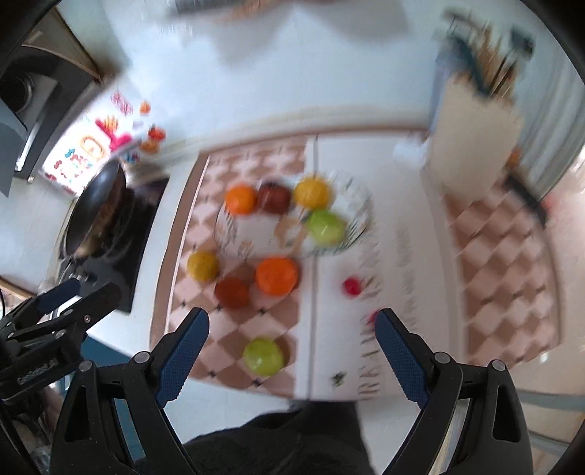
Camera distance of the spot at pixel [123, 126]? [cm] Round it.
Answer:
45cm
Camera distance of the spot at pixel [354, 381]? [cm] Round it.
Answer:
28cm
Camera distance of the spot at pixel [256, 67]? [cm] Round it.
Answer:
35cm
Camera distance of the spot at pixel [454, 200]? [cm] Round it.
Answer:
35cm
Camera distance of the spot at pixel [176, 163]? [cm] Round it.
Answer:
59cm
